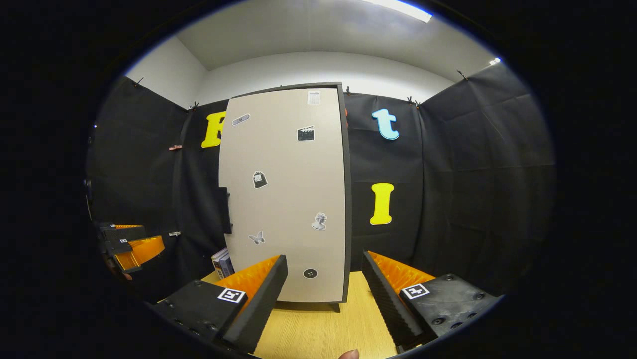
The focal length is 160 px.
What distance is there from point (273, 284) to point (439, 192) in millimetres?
1058

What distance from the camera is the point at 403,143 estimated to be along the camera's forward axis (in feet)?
3.232

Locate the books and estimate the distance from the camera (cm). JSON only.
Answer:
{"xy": [222, 262], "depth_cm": 43.4}

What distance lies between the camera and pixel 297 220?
0.369 m

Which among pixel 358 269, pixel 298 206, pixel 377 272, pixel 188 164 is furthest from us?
pixel 358 269

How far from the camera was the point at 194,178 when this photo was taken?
2.551ft

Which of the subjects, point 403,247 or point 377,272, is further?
point 403,247

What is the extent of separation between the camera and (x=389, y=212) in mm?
978

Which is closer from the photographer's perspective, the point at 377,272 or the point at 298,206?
the point at 377,272

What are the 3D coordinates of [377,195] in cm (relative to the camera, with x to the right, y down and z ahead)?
(38.0, 9.2, 98.6)

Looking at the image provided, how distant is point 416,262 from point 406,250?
0.148 meters

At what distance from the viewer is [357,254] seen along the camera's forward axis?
97.7 centimetres

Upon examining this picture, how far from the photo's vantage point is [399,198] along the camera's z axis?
97.7cm

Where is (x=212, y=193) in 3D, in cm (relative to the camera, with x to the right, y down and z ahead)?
(-66.0, 7.3, 82.6)

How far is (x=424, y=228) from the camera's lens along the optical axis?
0.894 meters

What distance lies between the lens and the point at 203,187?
0.802 meters

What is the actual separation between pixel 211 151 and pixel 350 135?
35.70 inches

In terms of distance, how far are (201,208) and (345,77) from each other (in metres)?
1.567
